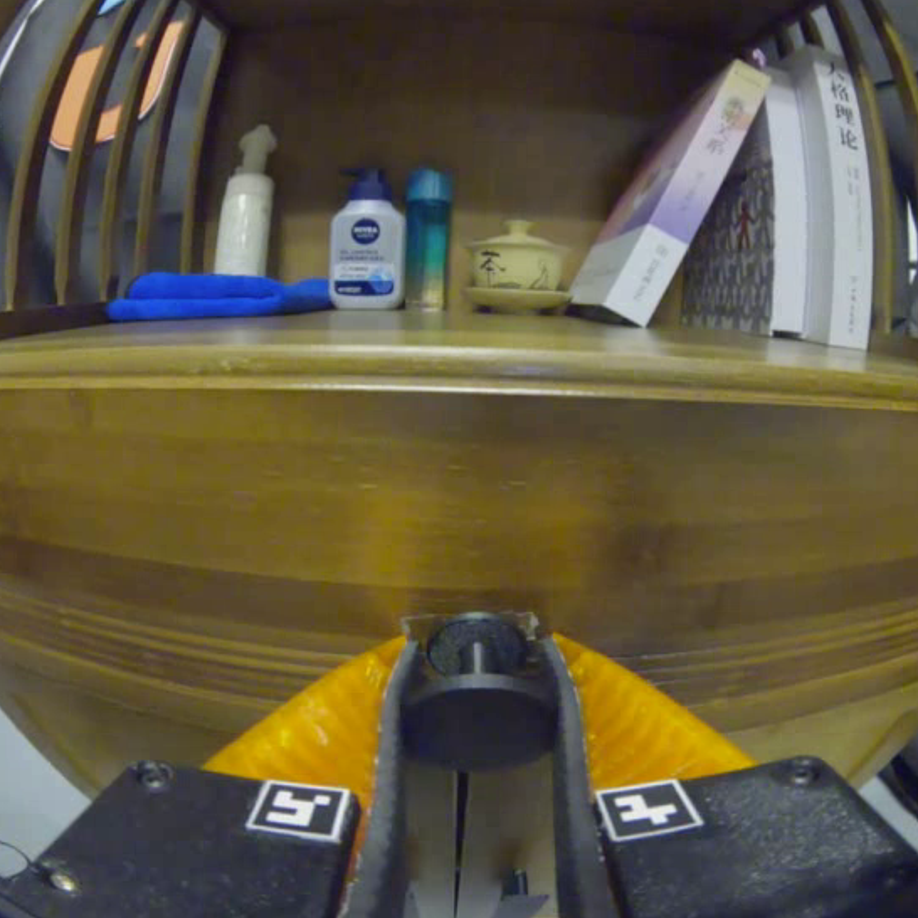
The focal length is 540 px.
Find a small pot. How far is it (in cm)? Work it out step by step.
Position in the image: (513, 258)
Opposite edges: (471, 254), (564, 254)
Apparent size = 564 - 471 = 93 px
Actual size ≈ 7.9 cm
Distance from the camera = focal length × actual size / apparent size = 540 × 7.9 / 93 = 45.9 cm
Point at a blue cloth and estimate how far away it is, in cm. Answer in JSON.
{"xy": [170, 295], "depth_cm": 36.1}
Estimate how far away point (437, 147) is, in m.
0.45
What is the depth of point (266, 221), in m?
0.45
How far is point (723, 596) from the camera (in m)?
0.15
